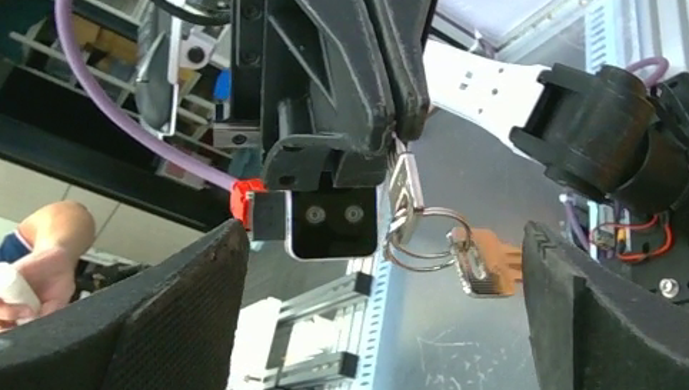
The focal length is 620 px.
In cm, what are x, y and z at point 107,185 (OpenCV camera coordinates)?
(-153.0, -7.4, 421.1)

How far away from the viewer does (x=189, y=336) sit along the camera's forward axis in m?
0.111

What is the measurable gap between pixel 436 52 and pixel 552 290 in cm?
40.6

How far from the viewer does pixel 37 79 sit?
462.8 cm

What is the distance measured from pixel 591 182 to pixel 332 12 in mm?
289

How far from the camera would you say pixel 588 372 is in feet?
0.303

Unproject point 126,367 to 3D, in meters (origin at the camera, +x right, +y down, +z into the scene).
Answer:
(-0.029, 0.023, 0.089)

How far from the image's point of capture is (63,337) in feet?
0.276

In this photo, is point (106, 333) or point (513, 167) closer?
point (106, 333)

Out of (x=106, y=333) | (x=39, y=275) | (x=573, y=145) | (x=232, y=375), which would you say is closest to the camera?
(x=106, y=333)

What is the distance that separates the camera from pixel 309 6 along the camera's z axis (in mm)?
165

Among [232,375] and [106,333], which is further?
[232,375]

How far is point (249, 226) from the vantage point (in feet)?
0.990

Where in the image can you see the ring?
[423, 240]

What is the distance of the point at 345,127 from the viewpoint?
0.158 m

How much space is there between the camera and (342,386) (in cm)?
82.3

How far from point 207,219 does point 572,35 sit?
13.119 feet

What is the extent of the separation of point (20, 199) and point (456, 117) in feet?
12.970
